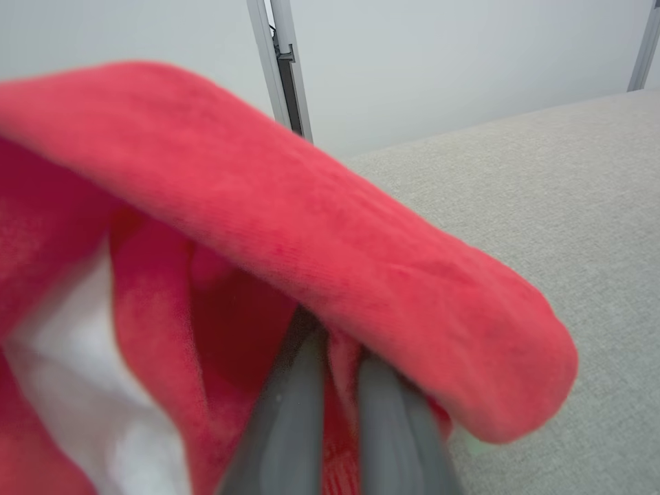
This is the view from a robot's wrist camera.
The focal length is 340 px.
Prompt: What depth would a depth sensor at the camera report for the spot at pixel (625, 335)?
(A) 21 centimetres (B) 6 centimetres (C) 39 centimetres (D) 11 centimetres
Response: (A)

Prompt: What depth would a depth sensor at the camera report for the spot at pixel (507, 185)?
(A) 208 centimetres (B) 115 centimetres (C) 64 centimetres (D) 35 centimetres
Response: (D)

Prompt: What depth would a depth sensor at the camera report for the spot at pixel (603, 105)?
(A) 51 centimetres (B) 25 centimetres (C) 13 centimetres (D) 102 centimetres
Response: (A)

Prompt: What depth would a depth sensor at the camera report for the spot at pixel (556, 256)?
(A) 15 centimetres (B) 47 centimetres (C) 26 centimetres (D) 85 centimetres
Response: (C)

